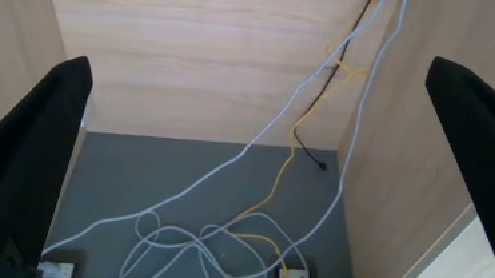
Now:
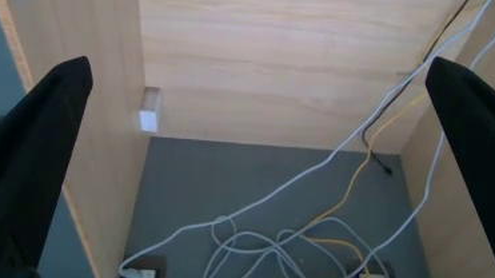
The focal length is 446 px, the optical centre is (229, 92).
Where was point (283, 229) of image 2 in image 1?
[208, 223]
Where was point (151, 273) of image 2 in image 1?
[69, 266]
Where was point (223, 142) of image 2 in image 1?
[159, 137]
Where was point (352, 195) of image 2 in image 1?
[283, 191]
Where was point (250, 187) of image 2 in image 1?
[180, 182]
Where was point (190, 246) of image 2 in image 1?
[112, 239]
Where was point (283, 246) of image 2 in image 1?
[205, 241]
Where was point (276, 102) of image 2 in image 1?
[204, 97]
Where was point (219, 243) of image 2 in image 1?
[141, 237]
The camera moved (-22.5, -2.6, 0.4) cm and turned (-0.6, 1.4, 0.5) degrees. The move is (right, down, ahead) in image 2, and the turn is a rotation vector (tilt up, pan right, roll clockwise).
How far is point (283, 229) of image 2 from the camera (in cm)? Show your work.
Same point in image 1: (208, 223)
Lens distortion: small
Without the rotation = (208, 223) rotated by (0.6, -1.4, -0.5) degrees = (198, 218)
Shift in x = 198 - 283 = -85 px
Pixels from centre = 198 - 229 = -31 px
Depth = (focal length · move right - pixels from centre · move ahead) / shift = (446 · (-22.5) - (-31) · 0.4) / (-85) = (-10035 - (-12.4)) / (-85) = -10022.6 / (-85) = 117.9 cm
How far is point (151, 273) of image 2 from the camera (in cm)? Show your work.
Same point in image 1: (69, 266)
Lens distortion: small
Without the rotation = (69, 266) rotated by (0.6, -1.4, -0.5) degrees = (59, 264)
Shift in x = 59 - 151 = -92 px
Pixels from centre = 59 - 229 = -170 px
Depth = (focal length · move right - pixels from centre · move ahead) / shift = (446 · (-22.5) - (-170) · 0.4) / (-92) = (-10035 - (-68)) / (-92) = -9967 / (-92) = 108.3 cm
